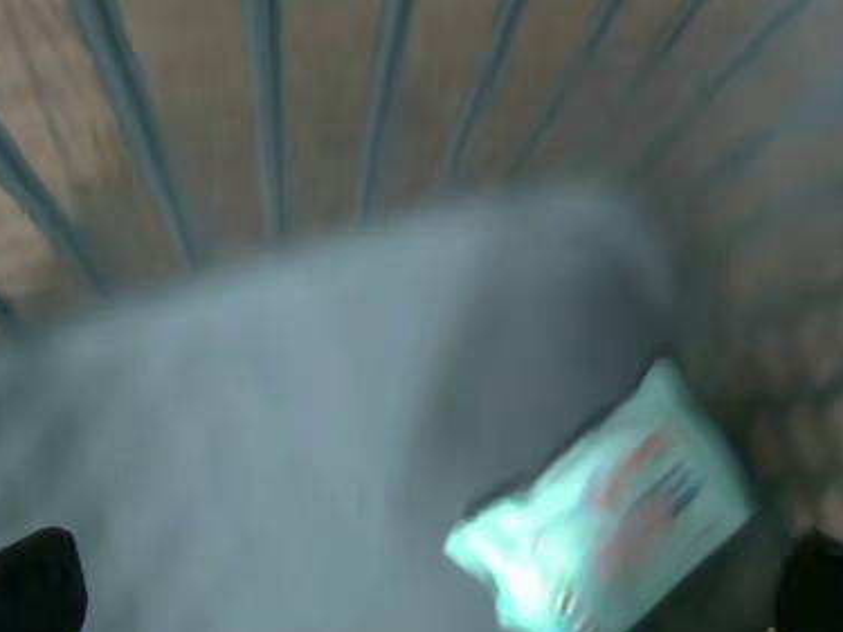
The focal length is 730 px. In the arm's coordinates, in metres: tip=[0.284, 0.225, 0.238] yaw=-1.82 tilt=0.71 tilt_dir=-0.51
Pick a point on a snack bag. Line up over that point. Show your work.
Snack bag: at (583, 547)
Spot straight below the gripper: (307, 511)
Error right in the image ≈ 0.113 m
Error up in the image ≈ -0.014 m
Image right, in the arm's axes = (cos(yaw), sin(yaw)) = (cos(-1.82), sin(-1.82)) = (-0.247, -0.969)
Image up, in the arm's axes = (-sin(yaw), cos(yaw)) = (0.969, -0.247)
Move = error right × image right + error up × image up = 0.113 × (-0.247, -0.969) + (-0.014) × (0.969, -0.247) = (-0.041, -0.106) m
New position = tip + move = (0.284, 0.225) + (-0.041, -0.106) = (0.243, 0.119) m
Length of the move = √((-0.041)² + (-0.106)²) = 0.114 m
Lined up before the move (within 0.02 m)? 0.114 ≥ 0.02, so no
